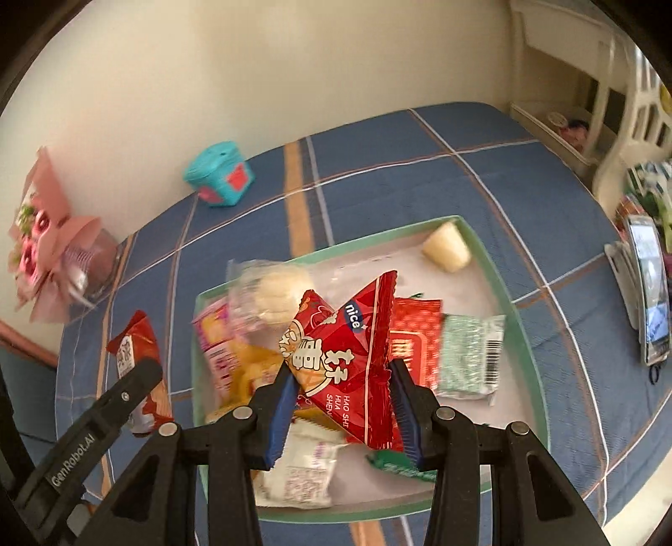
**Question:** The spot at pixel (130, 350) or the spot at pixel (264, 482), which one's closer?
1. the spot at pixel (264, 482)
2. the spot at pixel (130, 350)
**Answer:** 2

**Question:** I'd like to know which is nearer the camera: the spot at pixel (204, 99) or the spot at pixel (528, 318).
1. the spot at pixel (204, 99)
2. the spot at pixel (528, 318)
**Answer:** 2

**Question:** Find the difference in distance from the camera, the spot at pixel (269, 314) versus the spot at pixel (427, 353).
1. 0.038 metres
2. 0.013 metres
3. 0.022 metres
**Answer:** 1

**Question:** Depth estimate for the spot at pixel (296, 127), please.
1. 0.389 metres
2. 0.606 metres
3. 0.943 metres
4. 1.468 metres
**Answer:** 1

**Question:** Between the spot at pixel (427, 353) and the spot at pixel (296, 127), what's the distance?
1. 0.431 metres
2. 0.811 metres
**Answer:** 1

